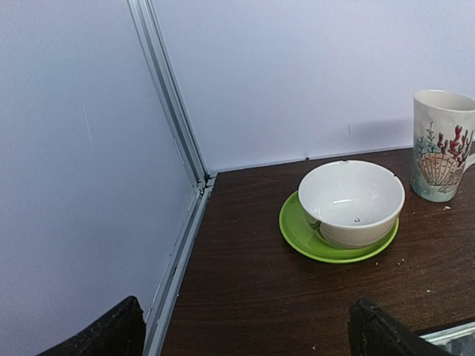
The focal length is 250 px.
> If air were blown at the shell-patterned mug from the photo's middle outward, which way would the shell-patterned mug be pushed, left or right?
right
> Moving the shell-patterned mug away from the photo's centre by pulling: which side is the puller on, left or right?
right
